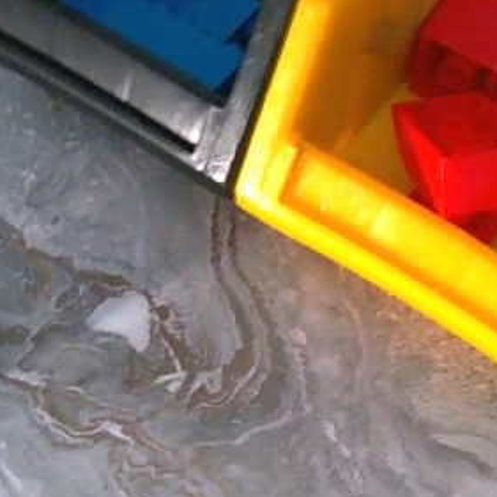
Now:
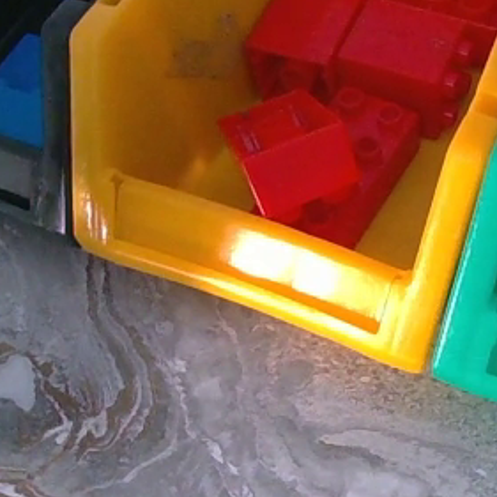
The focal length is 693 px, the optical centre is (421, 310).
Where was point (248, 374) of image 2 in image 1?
[368, 358]
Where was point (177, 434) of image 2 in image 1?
[293, 405]
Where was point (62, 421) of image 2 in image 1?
[176, 369]
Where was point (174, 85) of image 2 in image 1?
[361, 60]
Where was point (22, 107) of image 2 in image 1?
[188, 39]
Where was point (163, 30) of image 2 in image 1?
[374, 7]
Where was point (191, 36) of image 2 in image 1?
[389, 15]
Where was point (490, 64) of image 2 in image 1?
out of view
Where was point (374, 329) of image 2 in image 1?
out of view
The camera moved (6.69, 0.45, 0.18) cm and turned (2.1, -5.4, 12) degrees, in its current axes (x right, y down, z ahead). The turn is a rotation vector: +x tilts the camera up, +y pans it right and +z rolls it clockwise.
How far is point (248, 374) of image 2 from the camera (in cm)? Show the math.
Match in image 1: (368, 358)
Lens distortion: small
Corrected for the turn = (368, 358) rotated by (-2.1, 5.4, -12) degrees = (447, 386)
Parallax in x = 447 - 248 = 199 px
Pixels from centre = 447 - 421 = 26 px
Depth = (focal length × move right - pixels from centre × move ahead) / parallax = (693 × 6.69 - 26 × 0.18) / 199 = (4636.17 - 4.68) / 199 = 4631.49 / 199 = 23.3 cm
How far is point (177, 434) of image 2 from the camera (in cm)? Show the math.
Match in image 1: (293, 405)
Lens distortion: small
Corrected for the turn = (293, 405) rotated by (-2.1, 5.4, -12) degrees = (383, 447)
Parallax in x = 383 - 177 = 206 px
Pixels from centre = 383 - 421 = -38 px
Depth = (focal length × move right - pixels from centre × move ahead) / parallax = (693 × 6.69 - (-38) × 0.18) / 206 = (4636.17 - (-6.84)) / 206 = 4643.01 / 206 = 22.5 cm
